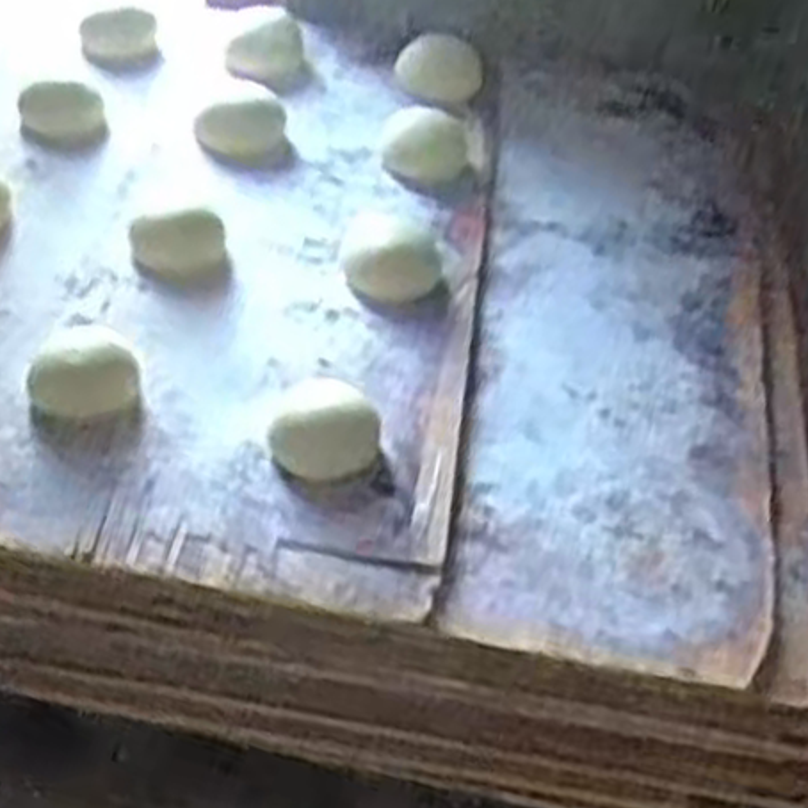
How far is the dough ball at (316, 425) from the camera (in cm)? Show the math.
Edge pixels: (267, 431), (381, 431)
Actual size ≈ 4.6 cm
Size in pixels = 381 − 267 = 114 px
Focal length ≈ 1330 px
Depth = focal length × actual size ÷ size in pixels = 1330 × 4.6 ÷ 114 = 53.7 cm
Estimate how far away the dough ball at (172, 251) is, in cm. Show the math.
Edge pixels: (129, 246), (226, 246)
Actual size ≈ 4.5 cm
Size in pixels = 226 − 129 = 97 px
Depth = focal length × actual size ÷ size in pixels = 1330 × 4.5 ÷ 97 = 61.7 cm
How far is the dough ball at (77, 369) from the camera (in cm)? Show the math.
Edge pixels: (26, 374), (140, 374)
Actual size ≈ 4.7 cm
Size in pixels = 140 − 26 = 114 px
Depth = focal length × actual size ÷ size in pixels = 1330 × 4.7 ÷ 114 = 54.8 cm
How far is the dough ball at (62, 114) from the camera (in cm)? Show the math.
Edge pixels: (17, 114), (106, 114)
Actual size ≈ 4.6 cm
Size in pixels = 106 − 17 = 89 px
Depth = focal length × actual size ÷ size in pixels = 1330 × 4.6 ÷ 89 = 68.7 cm
